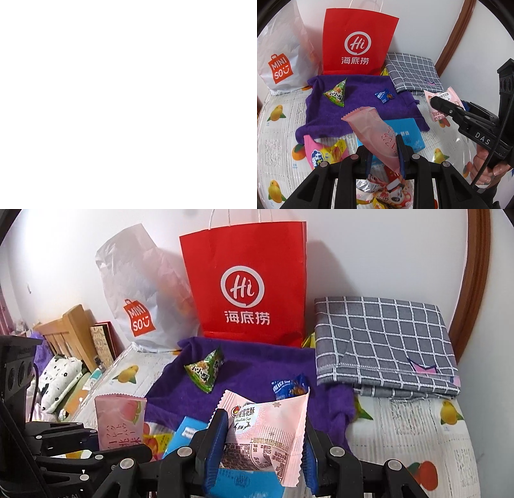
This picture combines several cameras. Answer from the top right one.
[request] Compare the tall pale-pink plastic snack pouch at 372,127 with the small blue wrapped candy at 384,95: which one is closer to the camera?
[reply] The tall pale-pink plastic snack pouch.
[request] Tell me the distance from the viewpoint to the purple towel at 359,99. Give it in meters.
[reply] 0.323 m.
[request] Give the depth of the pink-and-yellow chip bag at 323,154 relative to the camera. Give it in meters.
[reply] 0.134 m.
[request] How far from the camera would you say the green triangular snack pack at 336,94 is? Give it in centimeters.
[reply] 26.2 cm.
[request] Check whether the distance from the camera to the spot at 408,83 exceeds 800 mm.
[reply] No.
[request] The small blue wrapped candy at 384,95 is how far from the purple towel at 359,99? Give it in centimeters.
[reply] 8.4 cm.
